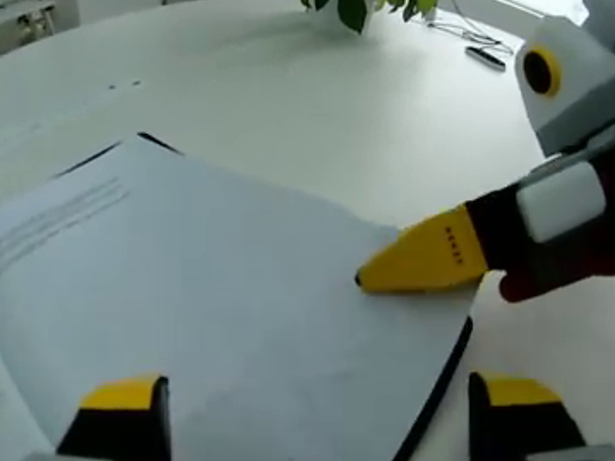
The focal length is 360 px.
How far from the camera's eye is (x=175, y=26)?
64.7 cm

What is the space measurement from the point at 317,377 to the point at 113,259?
0.443ft

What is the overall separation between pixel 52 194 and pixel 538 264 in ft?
1.03

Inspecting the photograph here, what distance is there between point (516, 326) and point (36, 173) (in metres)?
0.40

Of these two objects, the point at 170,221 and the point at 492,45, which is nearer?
the point at 170,221

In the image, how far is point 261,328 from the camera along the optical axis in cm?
17.2

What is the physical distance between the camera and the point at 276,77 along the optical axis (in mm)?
438

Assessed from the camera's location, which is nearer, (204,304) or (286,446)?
(286,446)

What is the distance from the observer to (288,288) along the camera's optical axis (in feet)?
0.63

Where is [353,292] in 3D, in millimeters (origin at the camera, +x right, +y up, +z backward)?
(25, -33, -192)

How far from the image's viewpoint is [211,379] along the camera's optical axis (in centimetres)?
15.0

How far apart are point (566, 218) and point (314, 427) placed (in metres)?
0.13

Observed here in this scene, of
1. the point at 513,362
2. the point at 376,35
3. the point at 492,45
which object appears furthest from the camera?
the point at 492,45

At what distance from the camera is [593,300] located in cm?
21.0

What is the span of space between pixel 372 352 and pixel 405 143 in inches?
9.37

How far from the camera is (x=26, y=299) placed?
0.528ft

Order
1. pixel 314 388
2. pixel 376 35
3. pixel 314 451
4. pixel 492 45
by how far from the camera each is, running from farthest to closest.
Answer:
pixel 492 45
pixel 376 35
pixel 314 388
pixel 314 451

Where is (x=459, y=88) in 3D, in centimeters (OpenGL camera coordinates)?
(24.1, 22.4, -50.4)

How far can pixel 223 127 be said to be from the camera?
1.079ft

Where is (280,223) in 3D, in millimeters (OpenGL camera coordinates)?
(-17, 4, -230)

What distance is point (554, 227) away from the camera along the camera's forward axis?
0.341 ft

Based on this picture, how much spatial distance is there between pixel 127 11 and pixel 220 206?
110.79 inches
